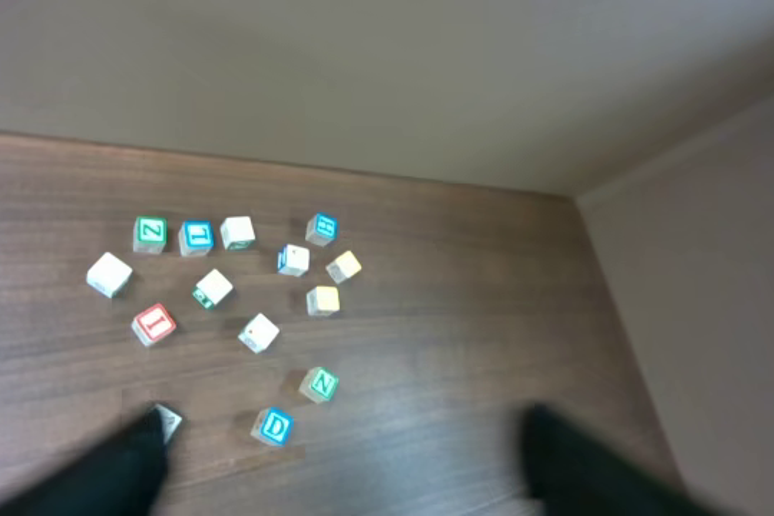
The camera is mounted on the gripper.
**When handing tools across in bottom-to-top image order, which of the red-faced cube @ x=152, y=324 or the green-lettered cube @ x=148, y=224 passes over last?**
the green-lettered cube

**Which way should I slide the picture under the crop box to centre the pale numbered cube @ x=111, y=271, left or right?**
right

